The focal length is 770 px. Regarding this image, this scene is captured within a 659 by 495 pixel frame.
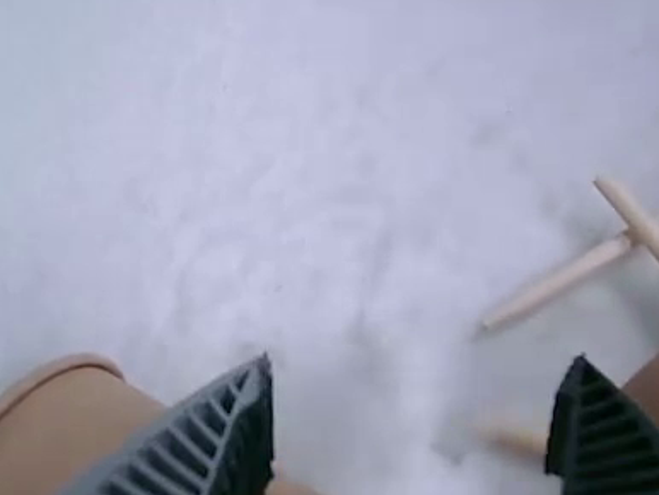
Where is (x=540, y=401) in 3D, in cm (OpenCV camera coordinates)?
(4.6, 3.4, 17.3)

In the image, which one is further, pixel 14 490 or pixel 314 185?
pixel 314 185

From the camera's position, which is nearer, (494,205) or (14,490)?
(14,490)

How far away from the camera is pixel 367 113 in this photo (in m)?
0.204

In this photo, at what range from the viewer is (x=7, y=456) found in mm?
121

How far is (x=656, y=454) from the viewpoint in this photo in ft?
0.347

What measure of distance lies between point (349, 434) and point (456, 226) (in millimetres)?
56

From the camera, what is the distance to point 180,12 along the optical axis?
8.81 inches

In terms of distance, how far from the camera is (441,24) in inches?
8.32

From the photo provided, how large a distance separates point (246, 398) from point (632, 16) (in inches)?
5.96

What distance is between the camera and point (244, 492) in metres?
0.111

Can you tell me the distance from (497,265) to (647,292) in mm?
33

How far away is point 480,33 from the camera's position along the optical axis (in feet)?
0.685

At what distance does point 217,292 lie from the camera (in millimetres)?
191

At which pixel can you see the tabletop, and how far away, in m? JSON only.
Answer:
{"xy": [193, 67], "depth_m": 0.216}

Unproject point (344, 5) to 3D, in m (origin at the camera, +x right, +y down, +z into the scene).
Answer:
(0.004, -0.068, 0.217)

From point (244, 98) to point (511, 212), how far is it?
77 millimetres
